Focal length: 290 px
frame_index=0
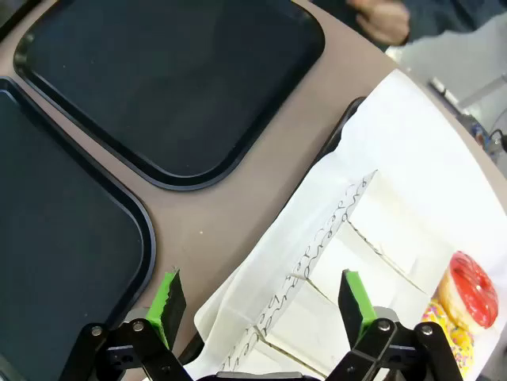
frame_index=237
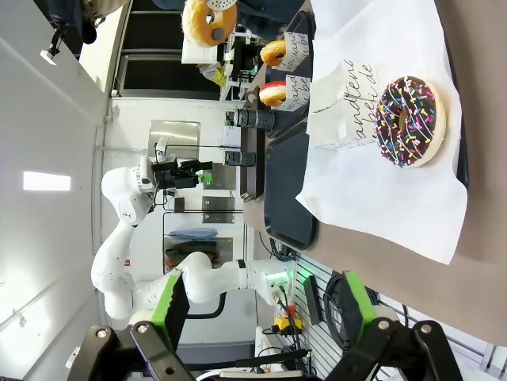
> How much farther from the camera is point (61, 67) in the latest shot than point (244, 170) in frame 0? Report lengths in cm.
206.7
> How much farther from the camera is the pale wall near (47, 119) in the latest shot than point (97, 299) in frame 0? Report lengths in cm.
203.5
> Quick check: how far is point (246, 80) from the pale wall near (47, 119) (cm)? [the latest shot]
193.1
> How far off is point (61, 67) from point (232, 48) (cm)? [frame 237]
176.5
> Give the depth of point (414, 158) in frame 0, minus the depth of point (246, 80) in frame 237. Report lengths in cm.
-218.3
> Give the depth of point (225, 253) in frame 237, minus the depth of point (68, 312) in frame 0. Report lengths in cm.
343.0
